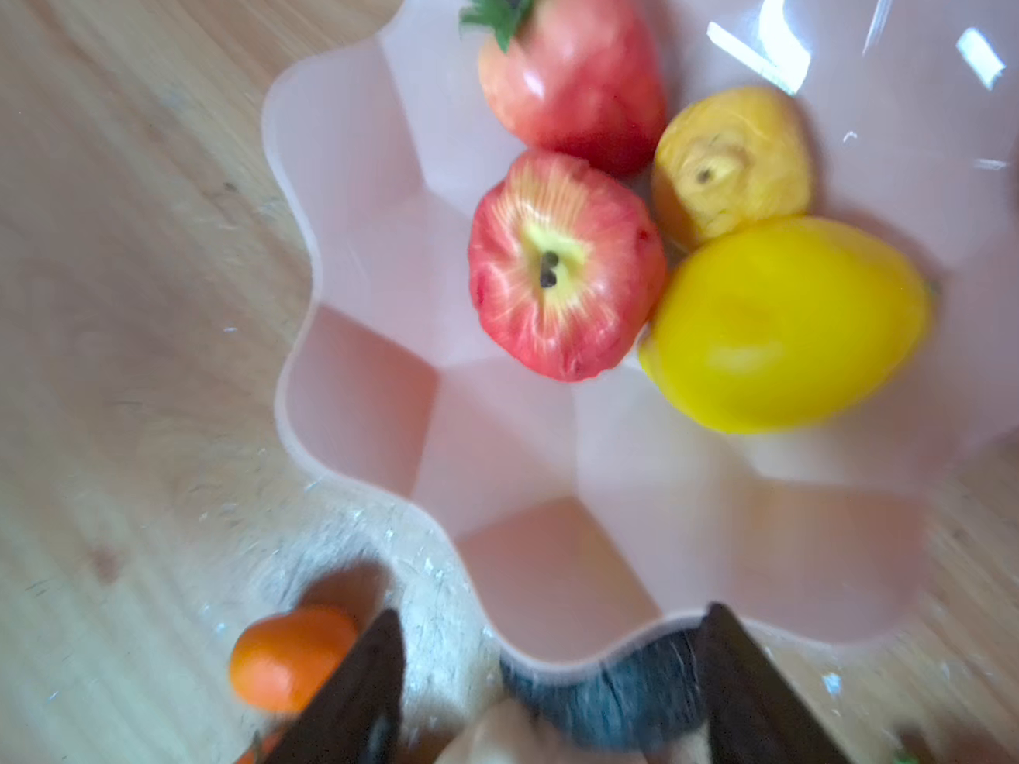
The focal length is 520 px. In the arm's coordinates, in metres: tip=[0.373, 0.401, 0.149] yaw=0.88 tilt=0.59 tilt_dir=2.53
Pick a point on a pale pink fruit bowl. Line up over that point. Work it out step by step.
Pale pink fruit bowl: at (614, 516)
Going straight down, the gripper lands at: (572, 527)
Error right in the image ≈ 0.015 m
Error up in the image ≈ 0.002 m
Image right, in the arm's axes = (cos(yaw), sin(yaw)) = (cos(0.88), sin(0.88)) = (0.637, 0.771)
Image up, in the arm's axes = (-sin(yaw), cos(yaw)) = (-0.771, 0.637)
Move = error right × image right + error up × image up = 0.015 × (0.637, 0.771) + 0.002 × (-0.771, 0.637) = (0.008, 0.013) m
Target = tip + move = (0.373, 0.401) + (0.008, 0.013) = (0.381, 0.414) m
Distance to move = √(0.008² + 0.013²) = 0.015 m
Lined up before the move (within 0.02 m)? 0.015 < 0.02, so yes
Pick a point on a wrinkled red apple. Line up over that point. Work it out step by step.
Wrinkled red apple: at (563, 248)
Going straight down, the gripper lands at: (572, 527)
Error right in the image ≈ -0.001 m
Error up in the image ≈ 0.082 m
Image right, in the arm's axes = (cos(yaw), sin(yaw)) = (cos(0.88), sin(0.88)) = (0.637, 0.771)
Image up, in the arm's axes = (-sin(yaw), cos(yaw)) = (-0.771, 0.637)
Move = error right × image right + error up × image up = -0.001 × (0.637, 0.771) + 0.082 × (-0.771, 0.637) = (-0.064, 0.051) m
Target = tip + move = (0.373, 0.401) + (-0.064, 0.051) = (0.309, 0.452) m
Distance to move = √((-0.064)² + 0.051²) = 0.082 m
Lined up before the move (within 0.02 m)? 0.082 ≥ 0.02, so no
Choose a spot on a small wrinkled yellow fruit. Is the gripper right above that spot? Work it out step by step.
Small wrinkled yellow fruit: at (734, 177)
Going straight down, the gripper lands at: (572, 527)
Error right in the image ≈ 0.053 m
Error up in the image ≈ 0.106 m
Image right, in the arm's axes = (cos(yaw), sin(yaw)) = (cos(0.88), sin(0.88)) = (0.637, 0.771)
Image up, in the arm's axes = (-sin(yaw), cos(yaw)) = (-0.771, 0.637)
Move = error right × image right + error up × image up = 0.053 × (0.637, 0.771) + 0.106 × (-0.771, 0.637) = (-0.048, 0.108) m
Target = tip + move = (0.373, 0.401) + (-0.048, 0.108) = (0.325, 0.509) m
Distance to move = √((-0.048)² + 0.108²) = 0.118 m
Lined up (within 0.02 m)? 0.118 ≥ 0.02, so no
